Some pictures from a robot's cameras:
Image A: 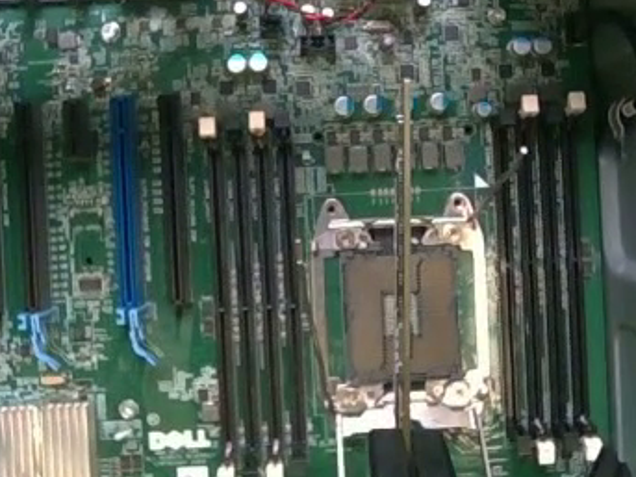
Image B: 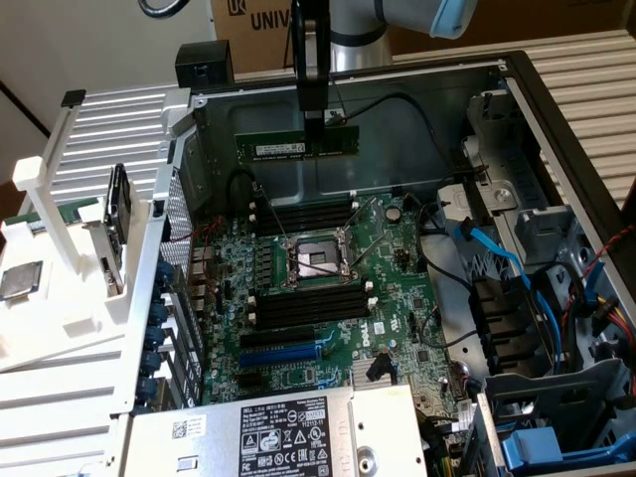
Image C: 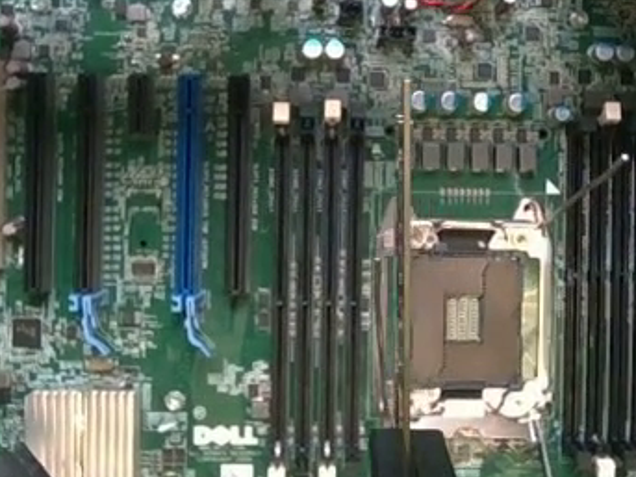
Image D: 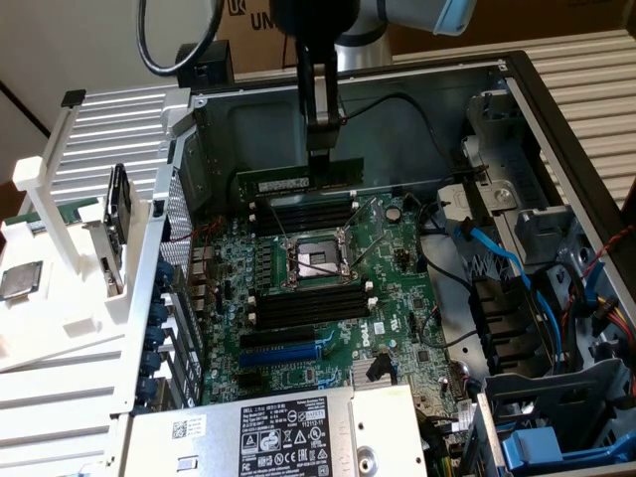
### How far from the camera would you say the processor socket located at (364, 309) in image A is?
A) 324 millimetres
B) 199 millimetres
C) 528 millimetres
A) 324 millimetres

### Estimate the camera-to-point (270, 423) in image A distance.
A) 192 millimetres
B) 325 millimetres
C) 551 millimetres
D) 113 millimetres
B) 325 millimetres

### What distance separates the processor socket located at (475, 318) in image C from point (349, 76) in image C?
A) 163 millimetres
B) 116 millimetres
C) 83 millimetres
B) 116 millimetres

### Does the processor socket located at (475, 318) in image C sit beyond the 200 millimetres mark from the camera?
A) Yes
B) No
A) Yes

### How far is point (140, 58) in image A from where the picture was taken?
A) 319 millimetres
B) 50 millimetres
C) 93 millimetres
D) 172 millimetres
A) 319 millimetres

